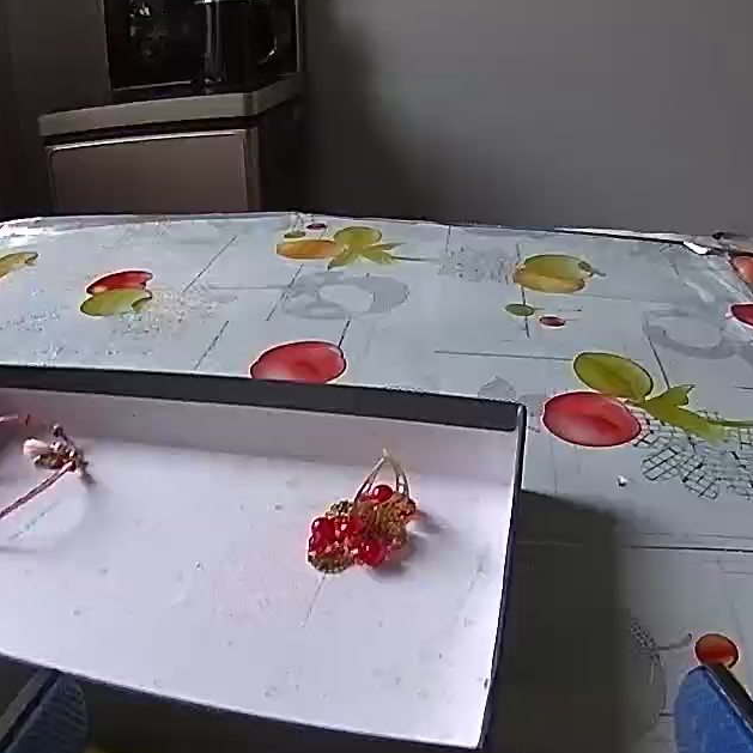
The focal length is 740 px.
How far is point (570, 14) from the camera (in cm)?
115.5
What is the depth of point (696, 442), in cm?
35.0
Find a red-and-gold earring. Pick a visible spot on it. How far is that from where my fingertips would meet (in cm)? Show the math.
Where the fingertips would meet: pixel (379, 678), depth ≈ 12.9 cm
Red-and-gold earring: pixel (365, 528), depth ≈ 28.4 cm
Ahead = object depth - fingertip depth = 28.4 - 12.9 = 15.5 cm
Right of the fingertips ≈ -0.4 cm
Down from the fingertips ≈ -1.6 cm
Straight-line distance = √(ahead² + right² + down²) = √(15.5² + (-0.4)² + (-1.6)²) = 15.6 cm
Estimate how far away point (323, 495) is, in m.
0.314
